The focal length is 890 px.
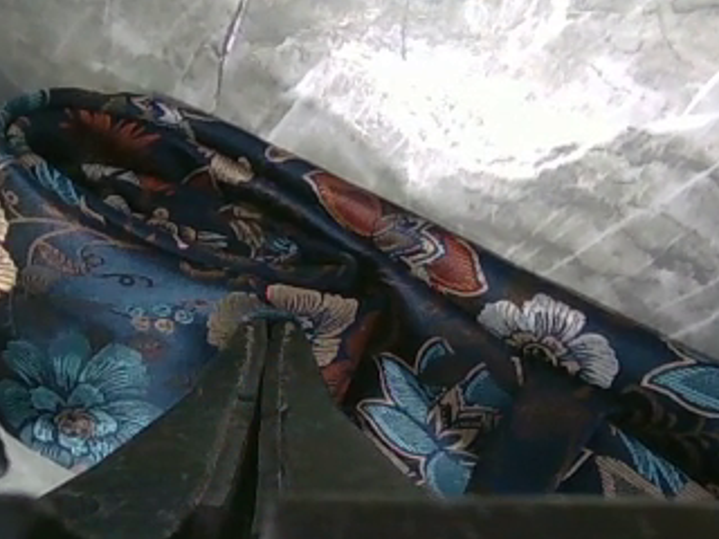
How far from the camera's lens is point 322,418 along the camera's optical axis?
0.335 feet

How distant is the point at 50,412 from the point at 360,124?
3.08 inches

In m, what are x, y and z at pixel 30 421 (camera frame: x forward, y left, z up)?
(0.163, 0.062, -0.028)

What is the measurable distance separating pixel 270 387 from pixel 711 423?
0.232 ft

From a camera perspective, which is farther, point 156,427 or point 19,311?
point 19,311

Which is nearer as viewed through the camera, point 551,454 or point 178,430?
point 178,430

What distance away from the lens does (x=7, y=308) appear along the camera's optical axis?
15.8cm

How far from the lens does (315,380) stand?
117 mm

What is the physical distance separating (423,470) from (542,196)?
51 millimetres

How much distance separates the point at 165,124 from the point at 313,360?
67 mm

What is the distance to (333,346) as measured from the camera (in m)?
0.156

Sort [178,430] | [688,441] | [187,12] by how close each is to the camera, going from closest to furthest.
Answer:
[178,430]
[688,441]
[187,12]

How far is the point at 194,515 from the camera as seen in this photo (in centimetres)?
7.2

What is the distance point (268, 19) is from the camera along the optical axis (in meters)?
0.160

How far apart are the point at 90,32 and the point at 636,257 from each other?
0.118m

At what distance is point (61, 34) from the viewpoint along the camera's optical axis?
0.609 feet

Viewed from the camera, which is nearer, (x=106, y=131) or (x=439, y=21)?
(x=439, y=21)

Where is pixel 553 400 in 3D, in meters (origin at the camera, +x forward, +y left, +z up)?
(0.148, -0.032, -0.021)

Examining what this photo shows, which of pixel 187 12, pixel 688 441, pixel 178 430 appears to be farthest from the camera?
pixel 187 12

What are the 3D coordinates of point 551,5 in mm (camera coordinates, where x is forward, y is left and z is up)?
(136, -29, 41)

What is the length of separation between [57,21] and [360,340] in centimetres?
9.7

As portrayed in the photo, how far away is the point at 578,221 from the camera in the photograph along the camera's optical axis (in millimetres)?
146

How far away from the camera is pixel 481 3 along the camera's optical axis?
14.1 centimetres
